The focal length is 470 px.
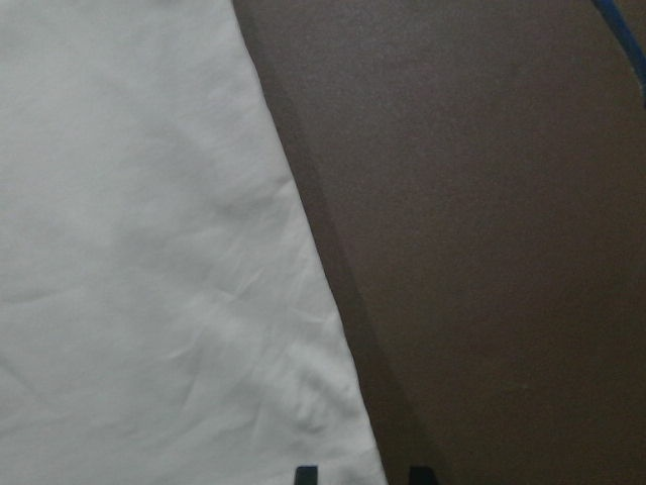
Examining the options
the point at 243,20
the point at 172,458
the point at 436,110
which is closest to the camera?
the point at 172,458

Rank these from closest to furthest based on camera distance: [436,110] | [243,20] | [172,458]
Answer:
[172,458], [436,110], [243,20]

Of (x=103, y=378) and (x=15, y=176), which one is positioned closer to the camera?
(x=103, y=378)

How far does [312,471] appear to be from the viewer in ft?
0.53

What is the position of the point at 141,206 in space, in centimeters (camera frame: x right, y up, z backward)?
(-7.6, 1.4, -19.5)

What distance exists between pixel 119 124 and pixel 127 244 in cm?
5.6

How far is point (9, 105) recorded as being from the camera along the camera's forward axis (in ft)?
0.71

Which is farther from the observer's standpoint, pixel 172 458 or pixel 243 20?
pixel 243 20

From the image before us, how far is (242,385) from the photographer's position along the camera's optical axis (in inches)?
6.80

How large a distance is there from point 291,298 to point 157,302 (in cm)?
5.4

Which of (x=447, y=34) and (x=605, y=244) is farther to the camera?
(x=447, y=34)

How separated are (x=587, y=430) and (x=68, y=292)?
0.20 metres

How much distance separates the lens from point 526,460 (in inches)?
6.18

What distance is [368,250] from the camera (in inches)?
7.14

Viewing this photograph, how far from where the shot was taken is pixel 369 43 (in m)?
0.20

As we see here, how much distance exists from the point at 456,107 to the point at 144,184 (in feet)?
0.44

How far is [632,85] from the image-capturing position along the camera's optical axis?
18.5cm

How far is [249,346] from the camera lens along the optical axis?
0.18 metres

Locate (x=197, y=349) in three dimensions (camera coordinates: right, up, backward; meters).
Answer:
(-0.048, -0.041, -0.178)

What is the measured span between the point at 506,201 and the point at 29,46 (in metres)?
0.23

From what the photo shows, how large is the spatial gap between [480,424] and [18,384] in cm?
17.6

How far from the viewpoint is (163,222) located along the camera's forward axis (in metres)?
0.19

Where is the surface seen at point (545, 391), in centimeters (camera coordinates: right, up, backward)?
(7.7, -5.2, -16.1)
